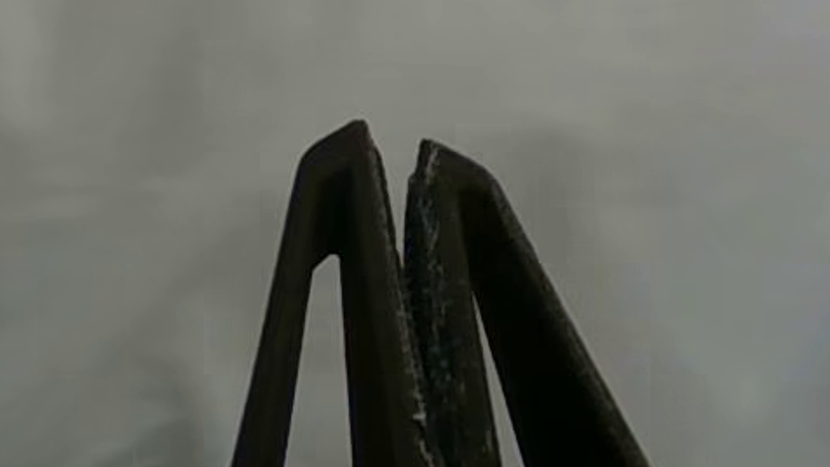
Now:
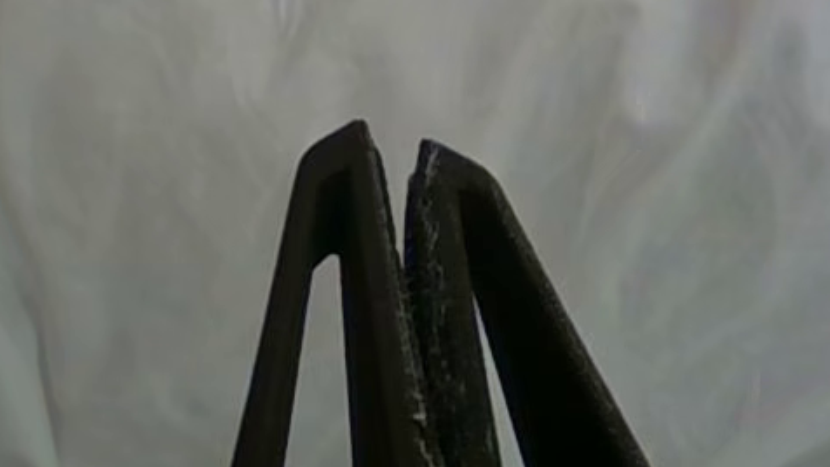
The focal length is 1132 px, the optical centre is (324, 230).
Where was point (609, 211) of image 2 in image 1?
out of view
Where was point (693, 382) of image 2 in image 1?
out of view
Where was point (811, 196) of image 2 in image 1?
[17, 196]
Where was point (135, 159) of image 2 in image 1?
out of view
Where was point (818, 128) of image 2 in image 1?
[10, 129]
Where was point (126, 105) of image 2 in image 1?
out of view
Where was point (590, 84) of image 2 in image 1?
out of view
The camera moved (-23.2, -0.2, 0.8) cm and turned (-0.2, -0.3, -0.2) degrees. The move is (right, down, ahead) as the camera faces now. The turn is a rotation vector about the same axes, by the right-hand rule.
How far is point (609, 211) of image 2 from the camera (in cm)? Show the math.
Same point in image 1: out of view, so can't triangulate
Depth by eye ~ 33.9 cm
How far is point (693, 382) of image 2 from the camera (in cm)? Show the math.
Same point in image 1: out of view, so can't triangulate
Depth by eye ~ 35.6 cm
